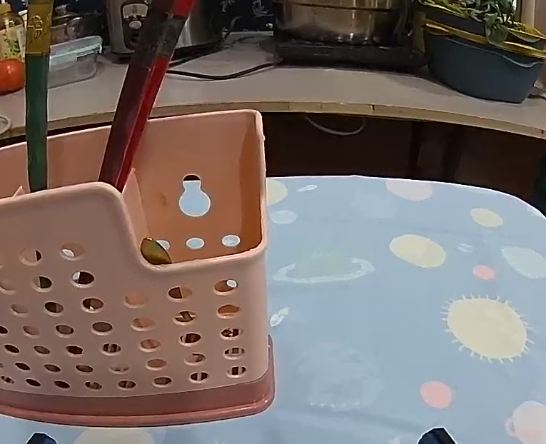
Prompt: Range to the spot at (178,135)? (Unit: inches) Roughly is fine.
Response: Approx. 8 in

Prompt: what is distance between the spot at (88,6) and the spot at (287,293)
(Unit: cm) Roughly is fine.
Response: Approx. 111 cm

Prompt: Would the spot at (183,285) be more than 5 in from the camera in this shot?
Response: Yes

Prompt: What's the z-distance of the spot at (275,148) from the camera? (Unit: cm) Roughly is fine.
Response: Approx. 73 cm

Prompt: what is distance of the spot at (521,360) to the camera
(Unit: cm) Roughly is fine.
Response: Approx. 25 cm

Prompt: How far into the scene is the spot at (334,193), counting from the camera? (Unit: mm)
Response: Approx. 431 mm

